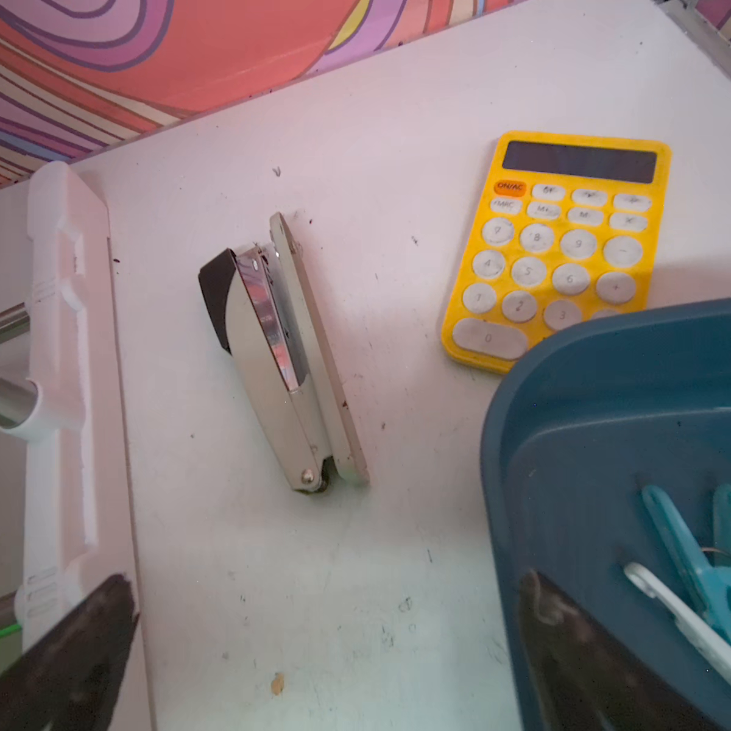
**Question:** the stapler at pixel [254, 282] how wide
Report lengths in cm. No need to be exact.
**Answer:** About 5 centimeters

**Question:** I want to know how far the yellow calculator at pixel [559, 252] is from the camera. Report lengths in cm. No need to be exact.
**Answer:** About 21 centimeters

